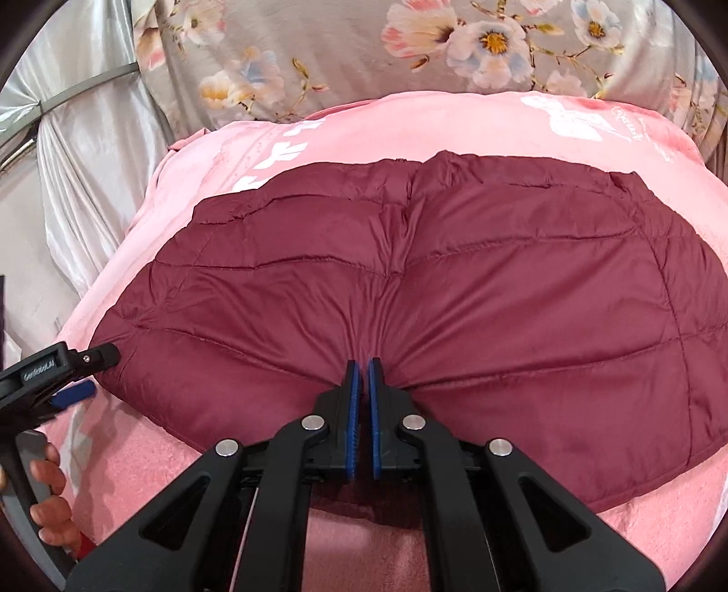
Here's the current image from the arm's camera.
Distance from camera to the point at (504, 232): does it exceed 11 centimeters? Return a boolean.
True
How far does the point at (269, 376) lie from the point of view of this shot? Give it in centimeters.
12.9 centimeters.
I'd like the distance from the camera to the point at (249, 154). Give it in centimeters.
52.1 centimeters.
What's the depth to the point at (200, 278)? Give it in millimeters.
190 millimeters.
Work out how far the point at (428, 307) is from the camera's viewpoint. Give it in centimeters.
13.3 centimeters.
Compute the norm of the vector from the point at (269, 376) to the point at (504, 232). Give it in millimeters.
150 millimeters.
